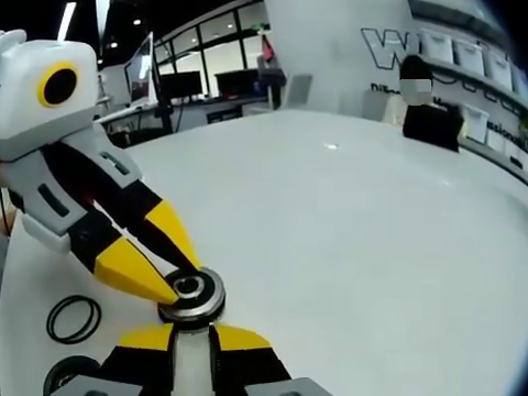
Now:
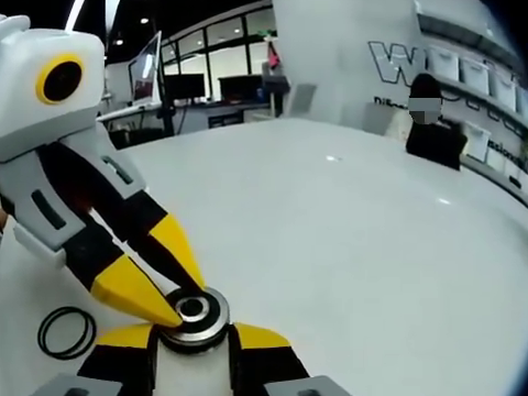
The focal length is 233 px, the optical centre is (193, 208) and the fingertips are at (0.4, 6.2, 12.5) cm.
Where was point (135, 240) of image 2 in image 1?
[134, 225]
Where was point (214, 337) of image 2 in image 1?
[209, 312]
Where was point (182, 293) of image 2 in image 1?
[179, 273]
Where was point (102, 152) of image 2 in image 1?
[101, 148]
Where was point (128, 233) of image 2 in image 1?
[126, 219]
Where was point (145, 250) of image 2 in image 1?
[143, 234]
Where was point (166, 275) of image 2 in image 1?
[164, 257]
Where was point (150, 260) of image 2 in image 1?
[148, 243]
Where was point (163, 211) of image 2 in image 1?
[158, 198]
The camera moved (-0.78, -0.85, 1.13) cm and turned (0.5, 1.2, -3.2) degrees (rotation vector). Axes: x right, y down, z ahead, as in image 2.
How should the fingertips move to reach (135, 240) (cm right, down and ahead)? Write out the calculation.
In image 1: (134, 225)
Lens distortion: small
With the camera's turn undone = (134, 225) rotated by (-0.5, -1.2, 3.2) degrees = (128, 224)
Disparity in y = 224 - 240 = -16 px
Pixels from centre = 224 - 208 = 16 px
Depth = (focal length * move down - pixels from centre * move ahead) / disparity = (233 * (-0.85) - 16 * 1.13) / (-16) = (-198.05 - 18.08) / (-16) = -216.13 / (-16) = 13.5 cm
Right of the camera = (x - centre x) * depth / focal length = (135 - 193) * 13.5 / 233 = -3.4 cm
Down from the camera = (y - centre y) * depth / focal length = (240 - 208) * 13.5 / 233 = 1.9 cm
Offset = (right, down, depth) - fingertips = (-3.4, 1.9, 13.5) - (0.4, 6.2, 12.5) = (-3.8, -4.3, 1.0) cm
If I closed now, would that point be between the fingertips? no
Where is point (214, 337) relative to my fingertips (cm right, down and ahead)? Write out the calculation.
In image 1: (209, 312)
Lens distortion: too large to triangulate
Depth by eye ~ 11.0 cm
Right of the camera ~ 1.1 cm
Down from the camera ~ 6.8 cm
Offset = (right, down, depth) - fingertips = (1.1, 6.8, 11.0) - (0.4, 6.2, 12.5) = (0.7, 0.6, -1.5) cm
If I closed now, would that point be between the fingertips? yes
